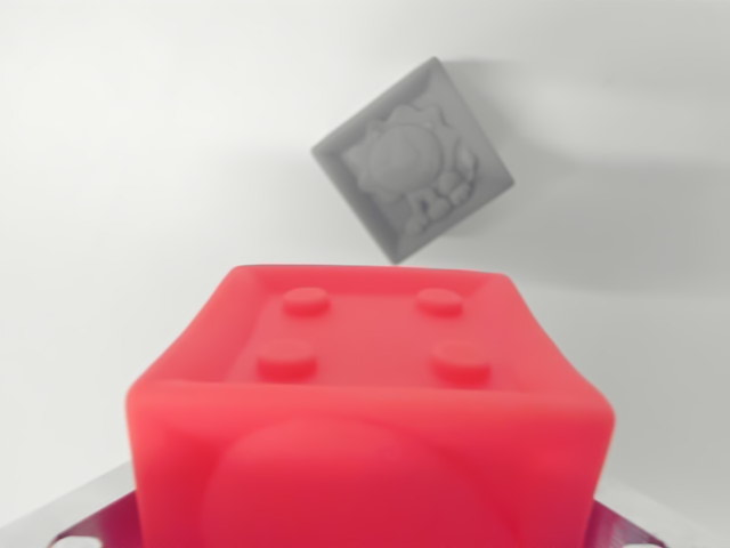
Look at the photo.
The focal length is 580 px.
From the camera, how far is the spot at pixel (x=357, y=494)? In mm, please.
Around 69mm.
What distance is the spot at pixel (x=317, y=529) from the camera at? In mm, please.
Around 71mm.
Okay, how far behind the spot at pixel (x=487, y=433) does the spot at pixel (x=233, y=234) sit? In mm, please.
Around 205mm.
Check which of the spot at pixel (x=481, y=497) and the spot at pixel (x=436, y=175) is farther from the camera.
The spot at pixel (x=436, y=175).
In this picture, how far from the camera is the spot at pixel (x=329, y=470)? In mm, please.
Around 68mm.
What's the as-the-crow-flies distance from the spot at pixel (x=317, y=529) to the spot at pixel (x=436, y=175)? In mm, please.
Around 160mm.
